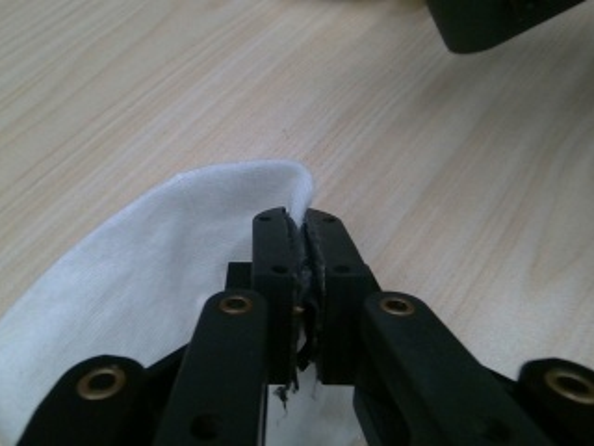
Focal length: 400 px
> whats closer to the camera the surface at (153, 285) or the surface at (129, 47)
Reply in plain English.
The surface at (153, 285), by the look of it.
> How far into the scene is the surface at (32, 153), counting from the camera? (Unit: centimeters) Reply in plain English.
It's roughly 15.3 cm from the lens.
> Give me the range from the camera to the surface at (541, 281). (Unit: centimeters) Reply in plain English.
13.3 cm, roughly.
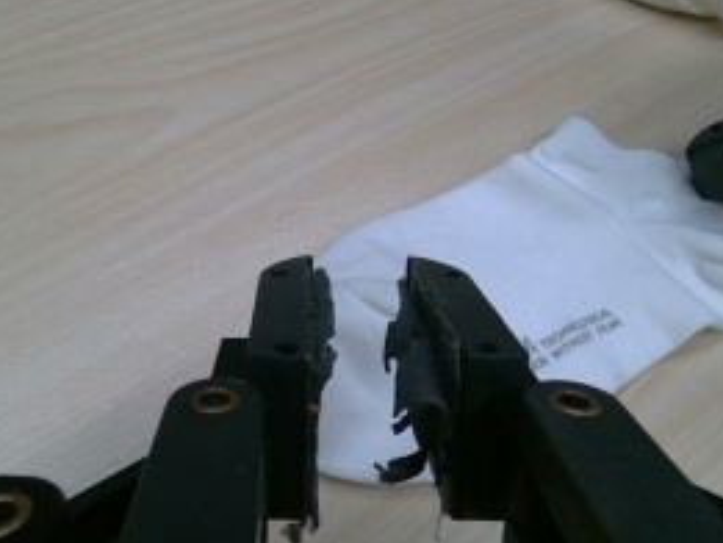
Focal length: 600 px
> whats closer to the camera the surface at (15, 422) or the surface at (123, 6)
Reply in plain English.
The surface at (15, 422), by the look of it.
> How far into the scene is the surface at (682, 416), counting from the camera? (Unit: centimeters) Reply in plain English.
It's roughly 18.4 cm from the lens.
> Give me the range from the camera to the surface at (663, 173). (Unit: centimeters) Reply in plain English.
24.8 cm, roughly.
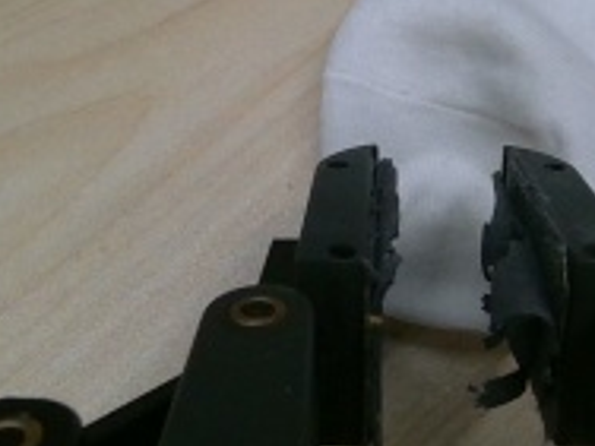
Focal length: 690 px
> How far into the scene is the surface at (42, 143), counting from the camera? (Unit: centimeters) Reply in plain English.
It's roughly 13.1 cm from the lens.
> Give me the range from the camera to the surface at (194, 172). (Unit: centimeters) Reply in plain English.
12.5 cm, roughly.
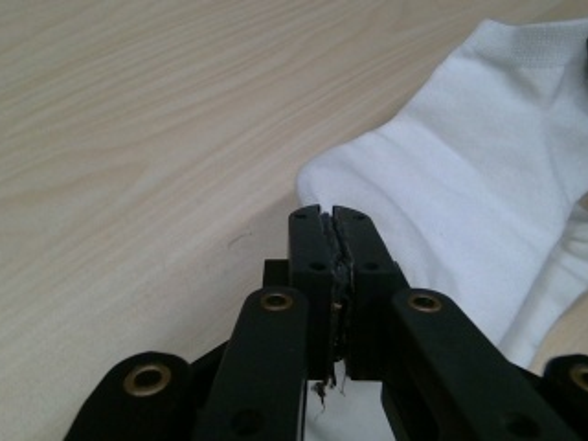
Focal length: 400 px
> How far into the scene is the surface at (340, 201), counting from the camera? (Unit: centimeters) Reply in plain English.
It's roughly 14.4 cm from the lens.
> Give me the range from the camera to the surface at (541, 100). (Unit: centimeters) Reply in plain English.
16.1 cm, roughly.
